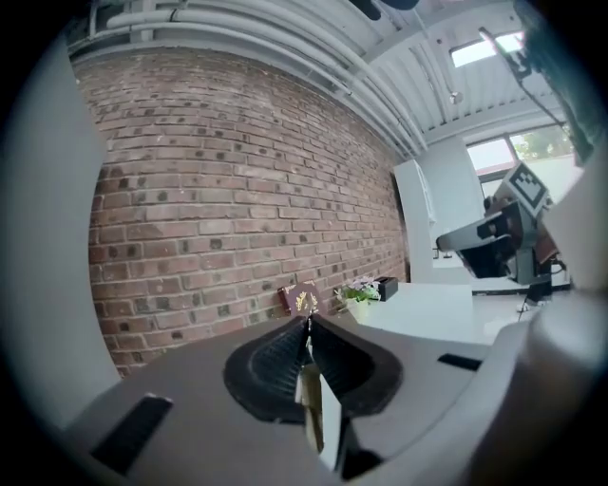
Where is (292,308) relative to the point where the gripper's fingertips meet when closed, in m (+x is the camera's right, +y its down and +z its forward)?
(-0.058, 0.187, 0.383)

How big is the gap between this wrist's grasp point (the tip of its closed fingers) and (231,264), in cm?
45.0

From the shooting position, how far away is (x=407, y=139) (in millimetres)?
1539

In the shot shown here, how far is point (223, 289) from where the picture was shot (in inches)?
17.39

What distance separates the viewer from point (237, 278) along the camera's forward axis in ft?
1.556

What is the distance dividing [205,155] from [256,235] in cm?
38.3

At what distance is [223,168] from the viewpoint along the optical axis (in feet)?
1.561

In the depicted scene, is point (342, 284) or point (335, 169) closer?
point (342, 284)

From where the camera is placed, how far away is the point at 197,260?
40.3 cm

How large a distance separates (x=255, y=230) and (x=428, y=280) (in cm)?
163.3

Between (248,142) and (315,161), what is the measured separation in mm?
386

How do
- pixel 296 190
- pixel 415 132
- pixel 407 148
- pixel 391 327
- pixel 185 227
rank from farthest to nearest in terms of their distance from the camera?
1. pixel 407 148
2. pixel 415 132
3. pixel 296 190
4. pixel 391 327
5. pixel 185 227

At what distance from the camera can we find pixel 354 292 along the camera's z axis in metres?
0.628

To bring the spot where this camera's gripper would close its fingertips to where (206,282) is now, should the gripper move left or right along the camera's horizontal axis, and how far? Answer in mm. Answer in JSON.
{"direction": "left", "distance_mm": 339}

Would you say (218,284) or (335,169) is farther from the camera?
(335,169)

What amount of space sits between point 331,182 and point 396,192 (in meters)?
1.178

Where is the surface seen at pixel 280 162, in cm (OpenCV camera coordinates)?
(-12.1, -38.3, 62.6)

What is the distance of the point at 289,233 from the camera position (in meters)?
0.617

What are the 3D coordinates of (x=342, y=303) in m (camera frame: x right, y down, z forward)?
(0.203, 0.338, 0.744)

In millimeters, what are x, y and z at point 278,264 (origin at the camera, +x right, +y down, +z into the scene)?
(-111, 89, 573)

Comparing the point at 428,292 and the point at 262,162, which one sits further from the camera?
the point at 428,292

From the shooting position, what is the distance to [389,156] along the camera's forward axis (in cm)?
157.2

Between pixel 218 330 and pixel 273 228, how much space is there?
1.441 feet

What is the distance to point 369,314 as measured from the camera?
2.015ft

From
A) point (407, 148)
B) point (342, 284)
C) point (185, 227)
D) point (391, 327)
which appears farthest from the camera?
point (407, 148)

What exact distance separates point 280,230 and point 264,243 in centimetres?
9.1

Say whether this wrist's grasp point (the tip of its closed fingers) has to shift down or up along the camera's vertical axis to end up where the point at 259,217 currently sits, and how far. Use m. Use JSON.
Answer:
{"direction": "up", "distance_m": 0.152}
